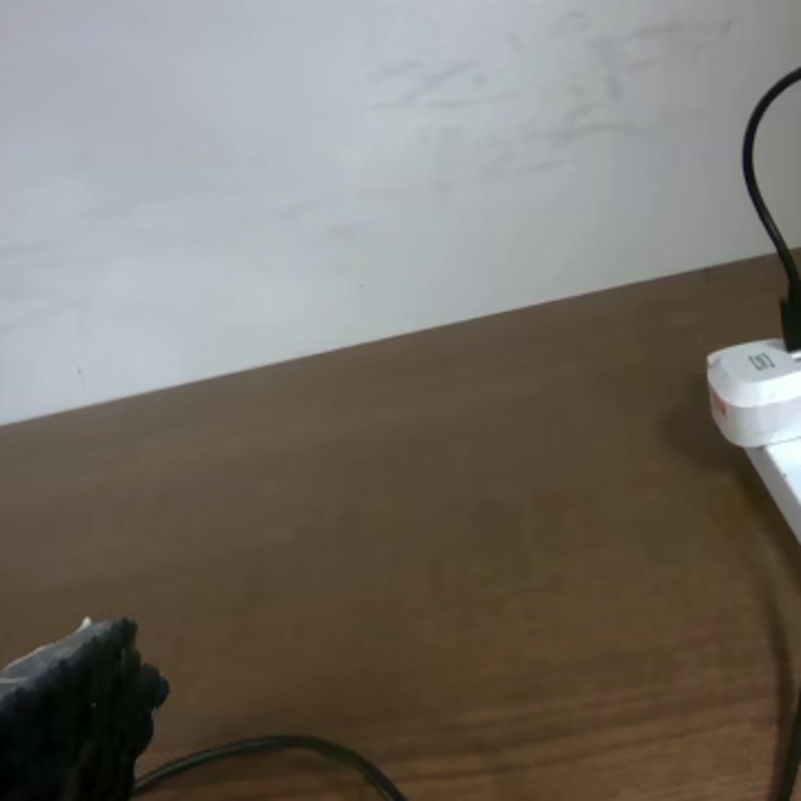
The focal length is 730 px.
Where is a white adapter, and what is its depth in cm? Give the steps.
Pixel: (782, 397)
Edge pixels: (780, 341), (794, 438)
Size in the image = √((794 - 780)² + (438 - 341)²) = 98 px
True size ≈ 5.1 cm
Depth = focal length × true size / size in the image = 730 × 5.1 / 98 = 38.0 cm
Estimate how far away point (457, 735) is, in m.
0.281
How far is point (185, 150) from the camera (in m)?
0.553
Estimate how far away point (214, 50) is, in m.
0.521
